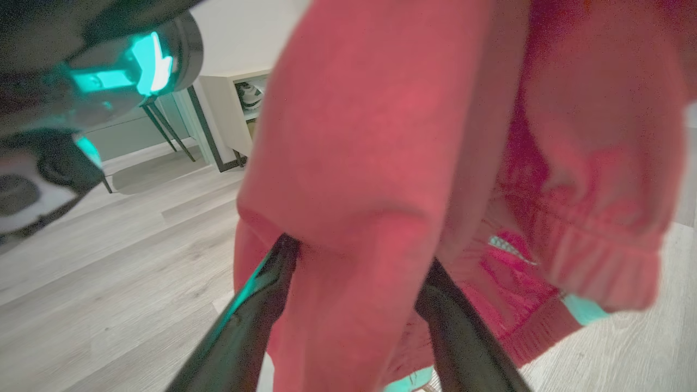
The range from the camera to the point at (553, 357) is 57.3 cm.
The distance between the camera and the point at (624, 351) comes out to 56.9 cm.
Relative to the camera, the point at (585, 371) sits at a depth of 54.7 cm.
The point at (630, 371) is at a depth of 53.6 cm.
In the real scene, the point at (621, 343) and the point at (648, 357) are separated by 5.2 cm, point to point.
